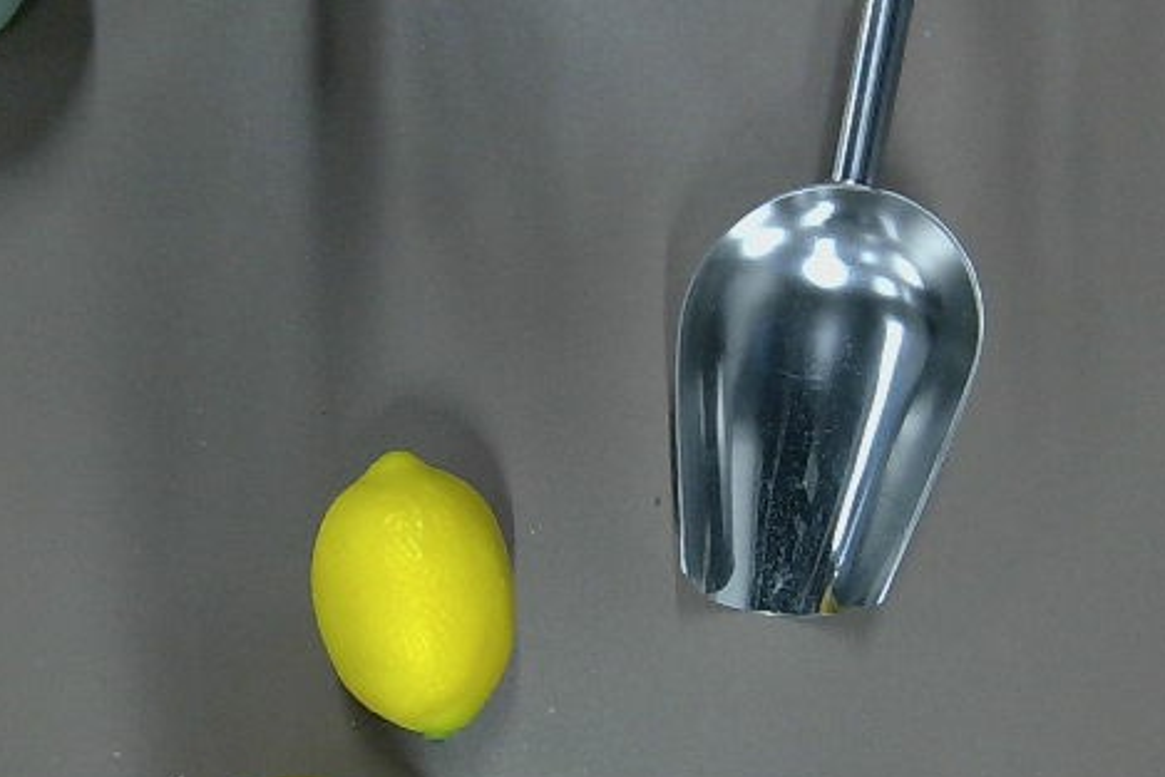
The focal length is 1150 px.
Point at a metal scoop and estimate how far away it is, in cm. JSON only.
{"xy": [828, 336], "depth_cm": 37.2}
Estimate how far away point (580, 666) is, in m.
0.41
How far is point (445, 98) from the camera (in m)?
0.40
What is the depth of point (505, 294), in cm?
40.7
